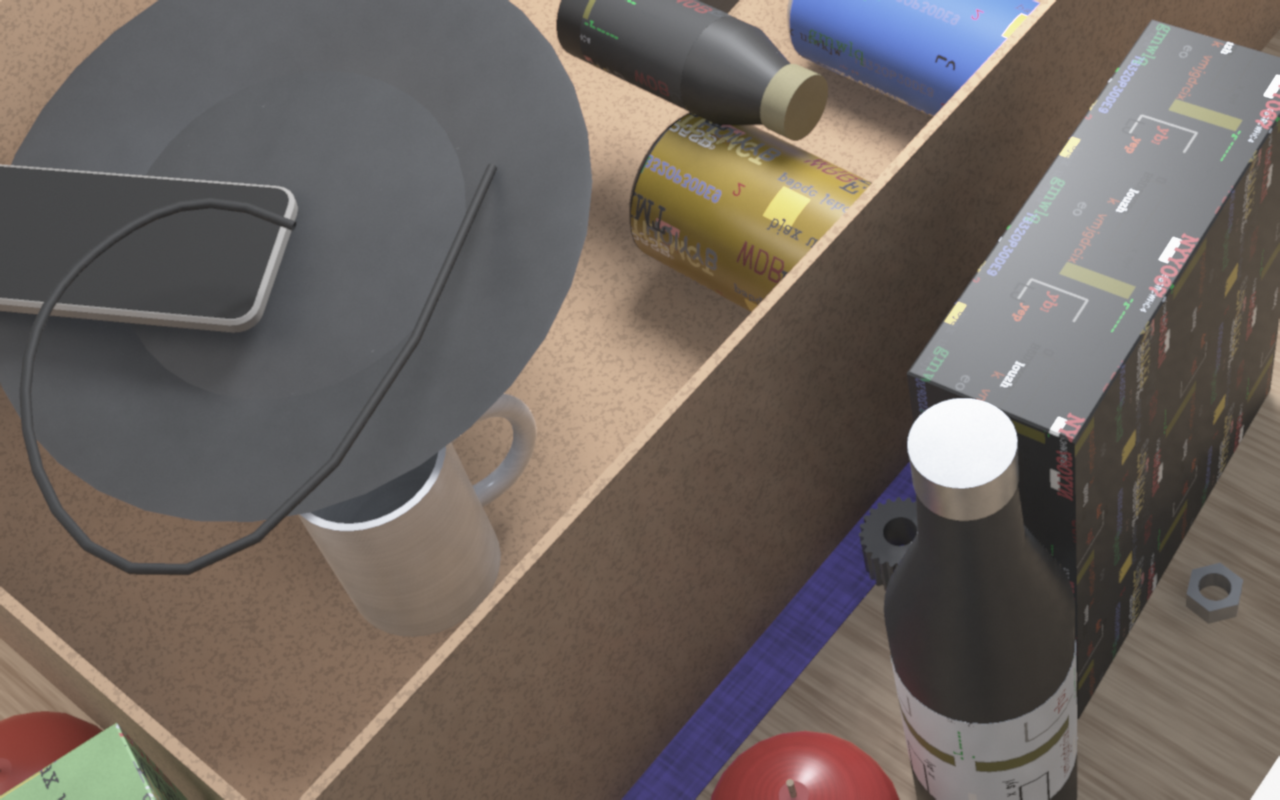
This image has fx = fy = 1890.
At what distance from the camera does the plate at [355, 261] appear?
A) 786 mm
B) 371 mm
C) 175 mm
A
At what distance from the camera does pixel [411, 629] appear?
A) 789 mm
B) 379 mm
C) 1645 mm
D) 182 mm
A
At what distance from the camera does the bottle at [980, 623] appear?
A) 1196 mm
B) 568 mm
B
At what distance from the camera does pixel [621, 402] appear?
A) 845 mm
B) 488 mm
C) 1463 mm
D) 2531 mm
A
